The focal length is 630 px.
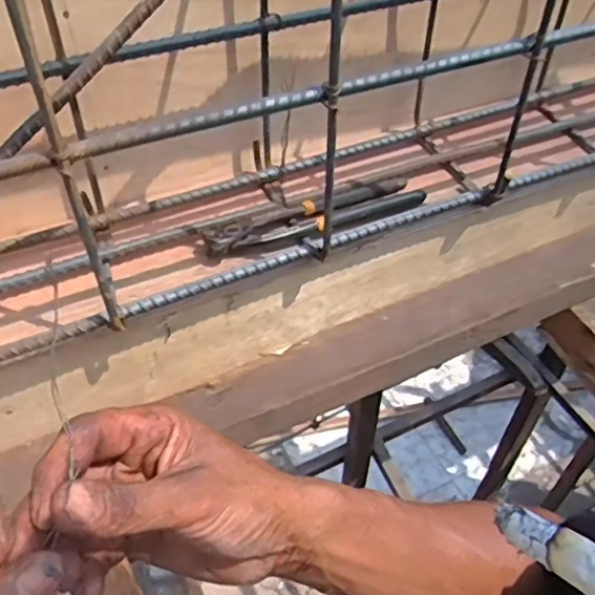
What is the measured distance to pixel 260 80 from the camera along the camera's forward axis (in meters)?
0.580

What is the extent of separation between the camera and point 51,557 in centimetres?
24.2

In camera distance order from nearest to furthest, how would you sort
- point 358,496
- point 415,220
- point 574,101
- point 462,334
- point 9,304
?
point 358,496, point 9,304, point 415,220, point 462,334, point 574,101

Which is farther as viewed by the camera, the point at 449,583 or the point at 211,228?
the point at 211,228

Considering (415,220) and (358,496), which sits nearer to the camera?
(358,496)

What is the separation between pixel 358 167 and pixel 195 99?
0.179 metres

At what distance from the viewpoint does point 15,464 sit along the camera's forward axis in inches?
22.06

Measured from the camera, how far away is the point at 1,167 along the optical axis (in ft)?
1.221

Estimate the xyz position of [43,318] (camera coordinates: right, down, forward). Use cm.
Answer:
(-21.0, 1.7, 52.0)

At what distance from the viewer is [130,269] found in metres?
0.560

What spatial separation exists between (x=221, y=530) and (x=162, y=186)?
1.371ft

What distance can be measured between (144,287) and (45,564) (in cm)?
33.3

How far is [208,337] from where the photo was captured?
1.931 feet

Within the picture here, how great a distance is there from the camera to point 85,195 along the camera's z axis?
0.561 metres

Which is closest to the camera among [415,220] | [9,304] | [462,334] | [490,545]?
[490,545]

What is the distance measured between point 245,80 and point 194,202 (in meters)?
0.123

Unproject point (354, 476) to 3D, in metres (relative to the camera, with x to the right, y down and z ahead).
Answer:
(0.148, 0.467, 1.635)

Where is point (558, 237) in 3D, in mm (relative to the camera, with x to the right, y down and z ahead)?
(317, -73, 763)

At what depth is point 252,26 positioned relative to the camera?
521mm

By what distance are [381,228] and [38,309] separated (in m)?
0.306

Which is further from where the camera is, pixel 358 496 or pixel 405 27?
pixel 405 27

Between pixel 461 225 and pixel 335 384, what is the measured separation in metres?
0.211

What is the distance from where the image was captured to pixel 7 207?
57.5 centimetres
